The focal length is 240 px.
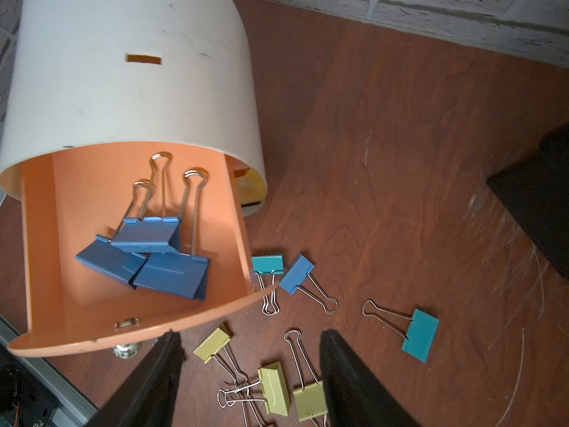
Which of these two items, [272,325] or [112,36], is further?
[272,325]

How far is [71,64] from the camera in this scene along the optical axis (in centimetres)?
13.6

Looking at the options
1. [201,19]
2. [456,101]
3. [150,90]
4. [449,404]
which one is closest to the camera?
[150,90]

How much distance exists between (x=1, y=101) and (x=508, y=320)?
0.919 m

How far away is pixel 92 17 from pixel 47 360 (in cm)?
50.2

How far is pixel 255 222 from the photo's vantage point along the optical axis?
36.5 cm

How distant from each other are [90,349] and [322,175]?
0.321 metres

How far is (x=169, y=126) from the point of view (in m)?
0.142

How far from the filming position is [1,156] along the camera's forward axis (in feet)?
0.438

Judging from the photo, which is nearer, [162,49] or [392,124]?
[162,49]

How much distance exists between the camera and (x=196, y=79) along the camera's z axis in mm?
161

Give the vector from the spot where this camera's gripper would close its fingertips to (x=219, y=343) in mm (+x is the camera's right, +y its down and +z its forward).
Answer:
(-82, 124, 239)

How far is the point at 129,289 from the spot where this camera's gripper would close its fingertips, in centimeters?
15.0

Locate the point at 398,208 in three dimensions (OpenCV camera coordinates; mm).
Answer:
(153, -7, 352)

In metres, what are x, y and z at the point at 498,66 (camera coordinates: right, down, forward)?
(0.290, -0.188, 0.368)

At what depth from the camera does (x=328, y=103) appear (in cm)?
38.3

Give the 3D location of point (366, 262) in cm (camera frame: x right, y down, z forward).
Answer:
(10.9, 6.2, 34.6)

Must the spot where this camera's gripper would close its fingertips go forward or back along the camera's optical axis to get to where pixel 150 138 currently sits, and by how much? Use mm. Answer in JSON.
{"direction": "forward", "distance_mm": 40}

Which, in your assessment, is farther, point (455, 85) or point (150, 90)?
point (455, 85)

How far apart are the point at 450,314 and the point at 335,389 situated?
31.5 cm

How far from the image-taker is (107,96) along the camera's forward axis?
0.134 m

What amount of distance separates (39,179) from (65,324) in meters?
0.127

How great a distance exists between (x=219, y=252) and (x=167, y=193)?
0.219 feet

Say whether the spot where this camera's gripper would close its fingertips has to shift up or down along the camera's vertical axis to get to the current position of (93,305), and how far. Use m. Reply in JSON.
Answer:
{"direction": "down", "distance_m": 0.027}

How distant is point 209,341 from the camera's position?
0.330m

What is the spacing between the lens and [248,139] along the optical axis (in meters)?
0.195

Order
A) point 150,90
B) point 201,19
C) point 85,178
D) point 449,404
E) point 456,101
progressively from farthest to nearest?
point 456,101
point 449,404
point 85,178
point 201,19
point 150,90
